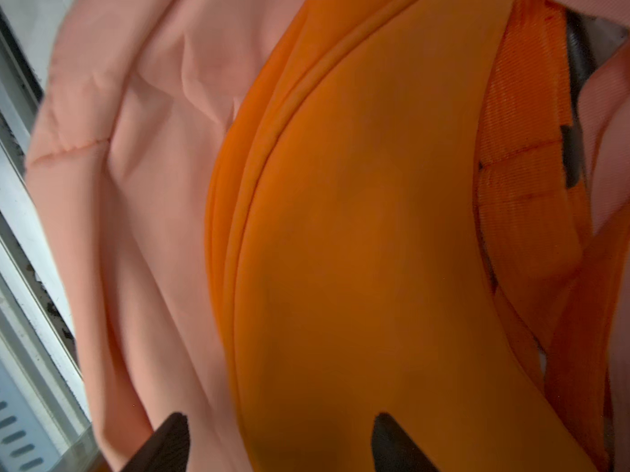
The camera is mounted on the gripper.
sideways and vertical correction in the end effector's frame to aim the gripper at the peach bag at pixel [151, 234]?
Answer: 44mm to the left, then 51mm up.
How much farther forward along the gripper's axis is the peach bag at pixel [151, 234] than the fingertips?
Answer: Roughly 31mm.
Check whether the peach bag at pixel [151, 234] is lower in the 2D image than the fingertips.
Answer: No.
